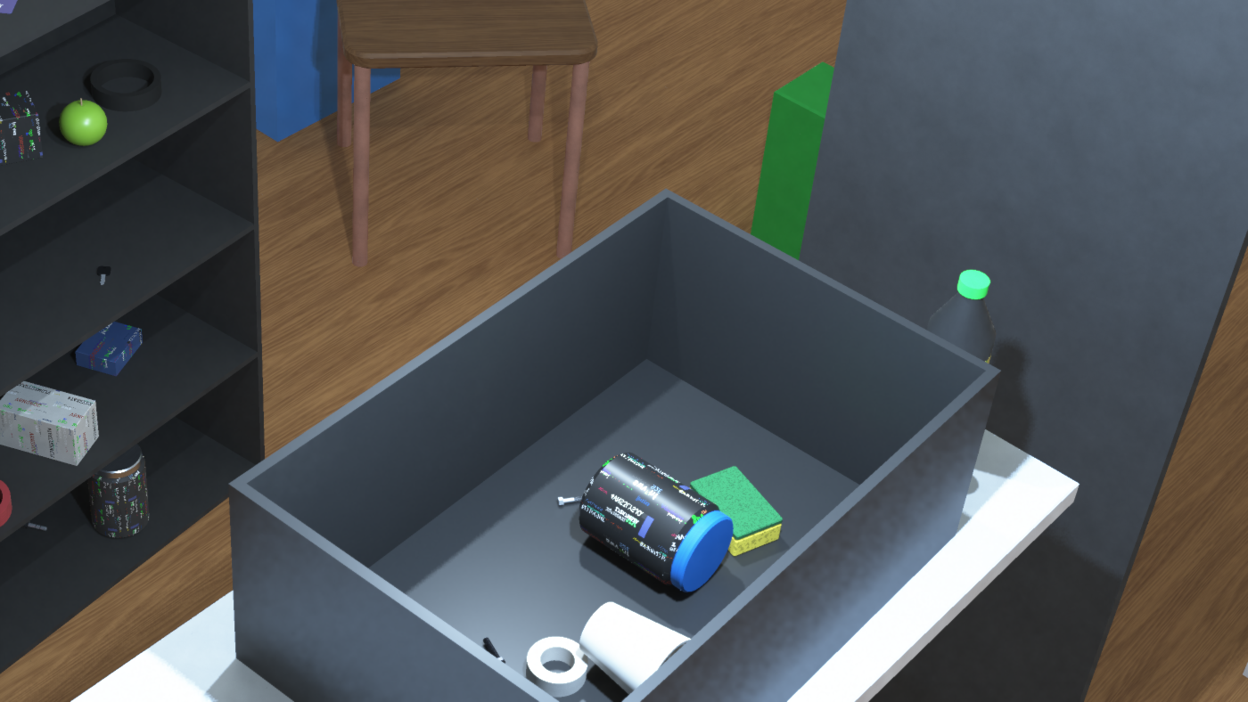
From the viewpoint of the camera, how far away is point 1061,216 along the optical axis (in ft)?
7.628

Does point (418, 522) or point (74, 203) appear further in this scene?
point (74, 203)

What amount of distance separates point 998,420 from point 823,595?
2.435 feet

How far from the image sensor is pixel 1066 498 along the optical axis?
2.168 m

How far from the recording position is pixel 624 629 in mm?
1867

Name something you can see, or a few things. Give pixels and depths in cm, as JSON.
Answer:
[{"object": "cup", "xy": [628, 645], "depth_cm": 185.7}, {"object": "sponge", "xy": [741, 509], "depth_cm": 205.6}]

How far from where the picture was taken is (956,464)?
198.9 centimetres

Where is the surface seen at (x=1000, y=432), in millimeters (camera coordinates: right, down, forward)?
(456, 99, 2535)

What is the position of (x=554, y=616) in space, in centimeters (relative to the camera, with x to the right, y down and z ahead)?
(-6.5, 24.9, 196.6)

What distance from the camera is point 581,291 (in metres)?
2.070

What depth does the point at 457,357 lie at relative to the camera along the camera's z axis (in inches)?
76.26

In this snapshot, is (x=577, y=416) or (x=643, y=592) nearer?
(x=643, y=592)

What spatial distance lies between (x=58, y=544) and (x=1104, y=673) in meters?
1.630

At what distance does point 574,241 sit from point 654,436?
1.817 m

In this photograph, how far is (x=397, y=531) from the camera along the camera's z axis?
2001mm

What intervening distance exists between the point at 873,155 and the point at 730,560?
0.636 meters

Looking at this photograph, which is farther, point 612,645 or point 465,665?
point 612,645

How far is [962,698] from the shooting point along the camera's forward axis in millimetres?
2805
